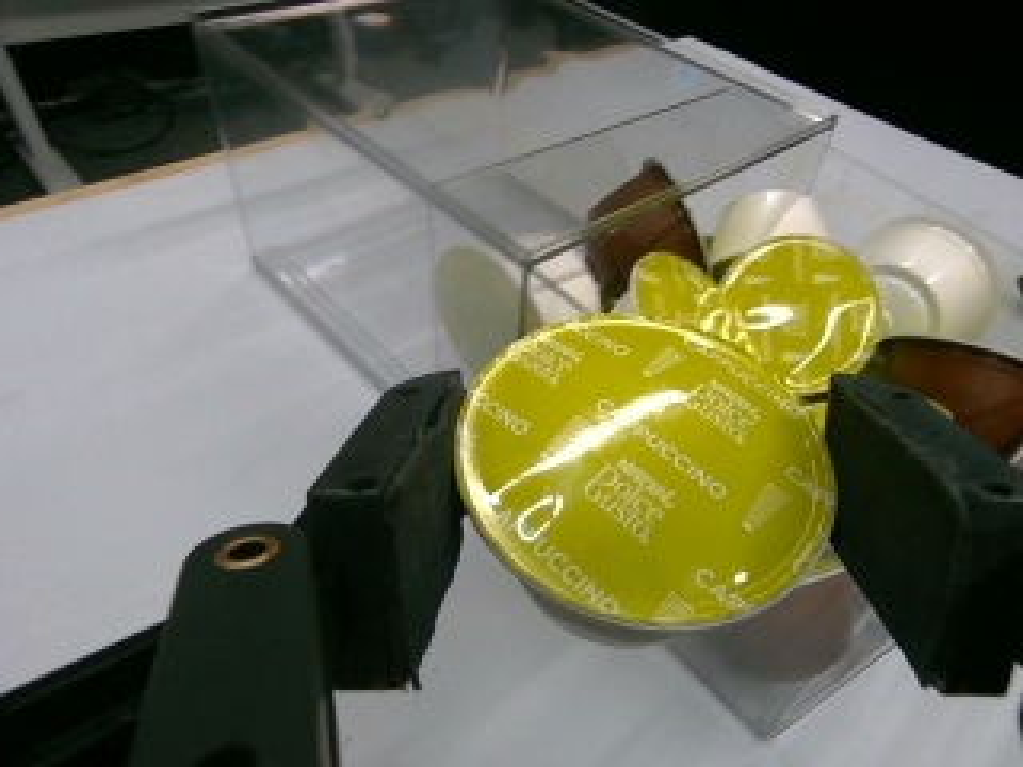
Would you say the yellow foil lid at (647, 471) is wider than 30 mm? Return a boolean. true
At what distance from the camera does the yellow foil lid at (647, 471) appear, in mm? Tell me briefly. The distance from the camera to the yellow foil lid at (647, 471) is 91 mm.
